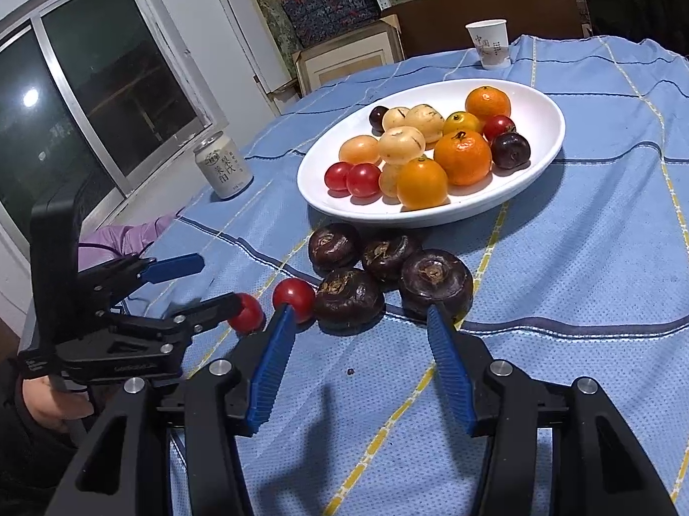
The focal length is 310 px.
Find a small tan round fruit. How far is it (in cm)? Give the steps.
Position in the image: (400, 144)
Edge pixels: (379, 154), (421, 134)
Size in the image = √((421 - 379)² + (154 - 134)²) = 47 px
True size ≈ 4.2 cm
Depth = focal length · true size / size in the image = 310 · 4.2 / 47 = 27.7 cm
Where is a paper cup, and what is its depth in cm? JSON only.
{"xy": [489, 34], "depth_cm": 39.6}
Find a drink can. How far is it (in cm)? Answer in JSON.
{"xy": [217, 157], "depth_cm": 39.0}
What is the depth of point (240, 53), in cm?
132.8
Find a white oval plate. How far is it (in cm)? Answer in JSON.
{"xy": [536, 117], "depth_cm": 24.3}
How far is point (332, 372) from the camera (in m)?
0.17
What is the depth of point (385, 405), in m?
0.14
